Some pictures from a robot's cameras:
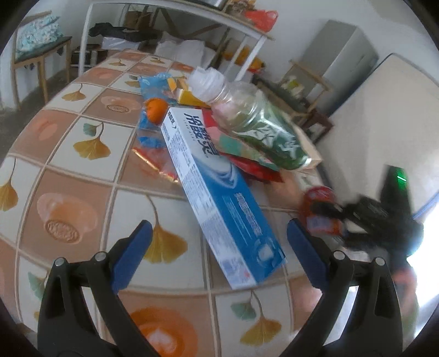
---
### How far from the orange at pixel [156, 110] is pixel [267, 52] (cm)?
230.4 centimetres

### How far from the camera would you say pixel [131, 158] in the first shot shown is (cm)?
18.2 centimetres

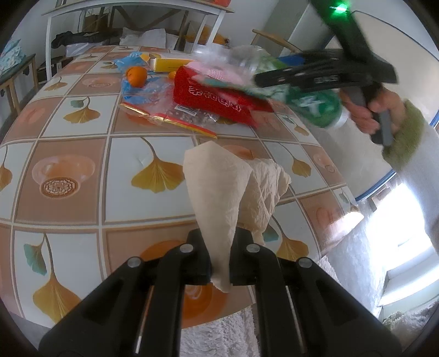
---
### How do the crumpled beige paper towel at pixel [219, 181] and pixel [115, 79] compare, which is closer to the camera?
the crumpled beige paper towel at pixel [219, 181]

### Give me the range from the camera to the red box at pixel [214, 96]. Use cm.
20.0 centimetres

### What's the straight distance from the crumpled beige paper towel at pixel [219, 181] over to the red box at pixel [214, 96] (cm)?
15.0 centimetres

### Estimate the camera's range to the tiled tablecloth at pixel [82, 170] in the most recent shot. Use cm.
11.3 centimetres

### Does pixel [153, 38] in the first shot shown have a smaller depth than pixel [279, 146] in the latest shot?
no

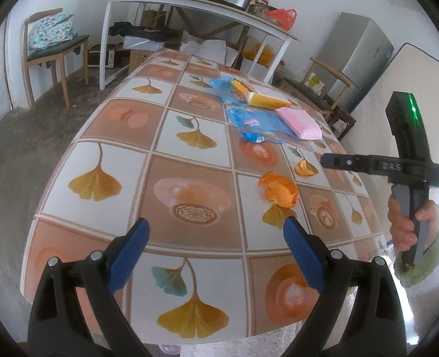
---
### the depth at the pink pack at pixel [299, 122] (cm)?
32.9 centimetres

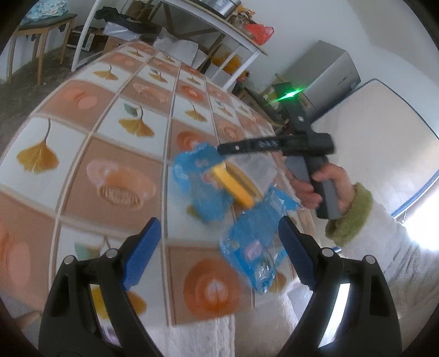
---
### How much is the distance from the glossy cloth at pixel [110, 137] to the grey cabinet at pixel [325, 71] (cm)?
222.5 centimetres

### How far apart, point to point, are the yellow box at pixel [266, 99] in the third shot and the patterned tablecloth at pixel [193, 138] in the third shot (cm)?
21.5 centimetres

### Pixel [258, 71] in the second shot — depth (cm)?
16.9 centimetres

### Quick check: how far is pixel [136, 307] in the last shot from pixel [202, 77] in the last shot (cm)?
59.6 centimetres

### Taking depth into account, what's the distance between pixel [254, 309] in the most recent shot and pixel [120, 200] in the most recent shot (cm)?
18.6 centimetres

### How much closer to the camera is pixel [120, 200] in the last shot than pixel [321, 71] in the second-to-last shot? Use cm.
149.4 centimetres

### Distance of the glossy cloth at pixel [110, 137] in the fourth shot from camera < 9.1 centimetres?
no

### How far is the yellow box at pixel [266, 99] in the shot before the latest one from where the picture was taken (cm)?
34.1 centimetres

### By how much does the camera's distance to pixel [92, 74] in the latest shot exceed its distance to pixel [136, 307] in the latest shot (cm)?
9.6 centimetres

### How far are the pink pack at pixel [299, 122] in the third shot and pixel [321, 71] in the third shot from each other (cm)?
210.4 centimetres

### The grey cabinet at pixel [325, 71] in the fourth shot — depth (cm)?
142.7 centimetres

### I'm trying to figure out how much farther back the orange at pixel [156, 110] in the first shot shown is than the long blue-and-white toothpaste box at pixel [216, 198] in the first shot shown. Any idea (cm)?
7.7 centimetres

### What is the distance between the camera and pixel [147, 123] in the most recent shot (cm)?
21.5 centimetres

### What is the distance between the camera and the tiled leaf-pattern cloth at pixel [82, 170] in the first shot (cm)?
14.0 centimetres

